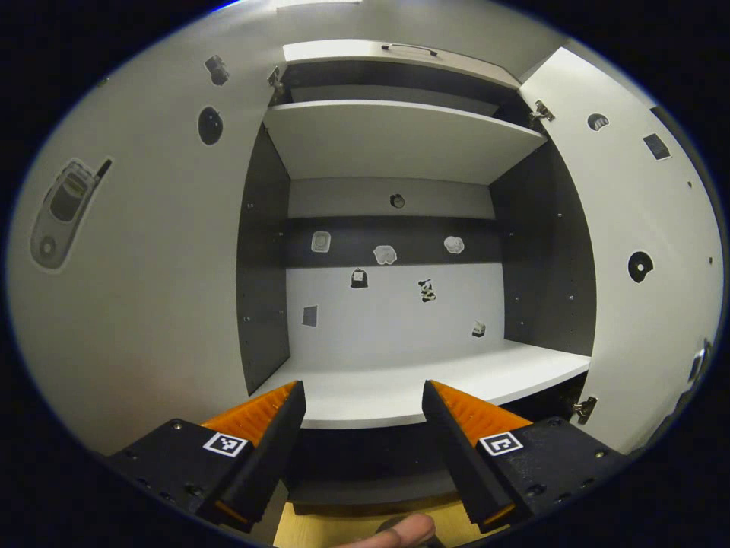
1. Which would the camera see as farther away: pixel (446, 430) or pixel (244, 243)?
pixel (244, 243)
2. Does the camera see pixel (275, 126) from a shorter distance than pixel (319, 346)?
Yes
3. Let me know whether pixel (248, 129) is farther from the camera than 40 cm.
No
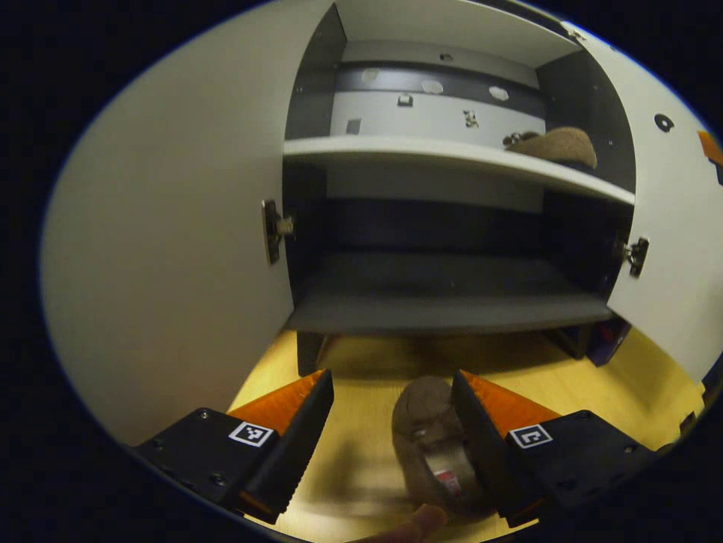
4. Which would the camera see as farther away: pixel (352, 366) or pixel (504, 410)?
pixel (352, 366)
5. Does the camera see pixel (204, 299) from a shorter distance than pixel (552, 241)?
Yes
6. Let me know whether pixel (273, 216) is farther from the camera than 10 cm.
Yes
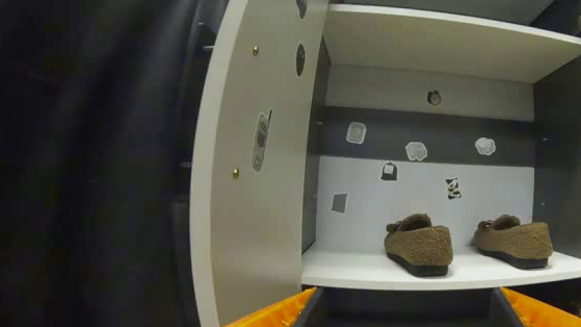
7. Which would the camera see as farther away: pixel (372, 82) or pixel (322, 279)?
pixel (372, 82)
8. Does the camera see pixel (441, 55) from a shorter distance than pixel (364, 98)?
Yes
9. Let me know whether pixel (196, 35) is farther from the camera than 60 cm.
Yes
